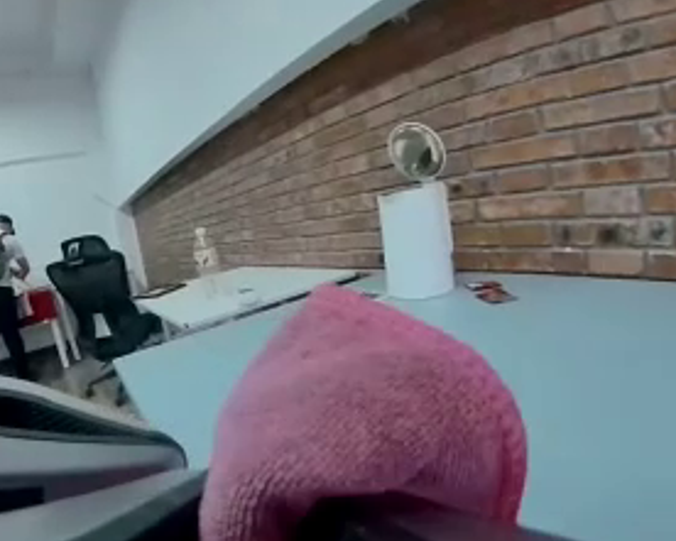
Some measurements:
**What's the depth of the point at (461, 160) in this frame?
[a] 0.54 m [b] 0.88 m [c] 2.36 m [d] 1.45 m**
[b] 0.88 m

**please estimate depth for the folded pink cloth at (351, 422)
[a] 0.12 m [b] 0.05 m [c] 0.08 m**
[c] 0.08 m

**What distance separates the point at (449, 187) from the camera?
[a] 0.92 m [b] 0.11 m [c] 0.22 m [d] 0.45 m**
[a] 0.92 m

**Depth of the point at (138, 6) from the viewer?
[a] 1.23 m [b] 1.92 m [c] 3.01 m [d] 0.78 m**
[b] 1.92 m

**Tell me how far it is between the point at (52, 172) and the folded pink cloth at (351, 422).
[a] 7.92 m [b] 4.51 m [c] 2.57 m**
[b] 4.51 m

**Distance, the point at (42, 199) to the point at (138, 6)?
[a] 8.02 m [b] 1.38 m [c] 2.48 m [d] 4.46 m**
[c] 2.48 m

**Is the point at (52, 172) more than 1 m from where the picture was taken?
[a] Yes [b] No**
[a] Yes

